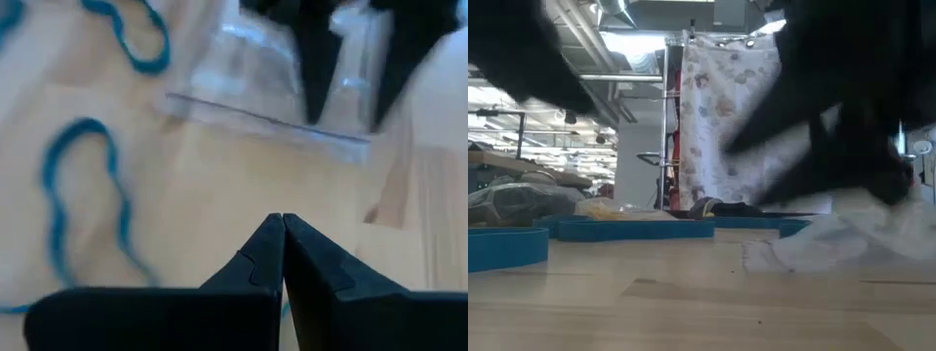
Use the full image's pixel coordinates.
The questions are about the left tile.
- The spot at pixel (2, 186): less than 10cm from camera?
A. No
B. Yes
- A
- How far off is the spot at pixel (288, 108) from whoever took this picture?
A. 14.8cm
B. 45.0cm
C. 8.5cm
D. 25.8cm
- D
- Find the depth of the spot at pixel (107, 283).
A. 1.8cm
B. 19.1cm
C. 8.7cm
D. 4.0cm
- B
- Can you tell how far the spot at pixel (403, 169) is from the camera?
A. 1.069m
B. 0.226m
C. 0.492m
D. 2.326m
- B
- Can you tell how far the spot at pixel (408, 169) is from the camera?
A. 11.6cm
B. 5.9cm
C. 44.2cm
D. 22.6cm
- D
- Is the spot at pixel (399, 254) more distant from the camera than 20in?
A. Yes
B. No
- B
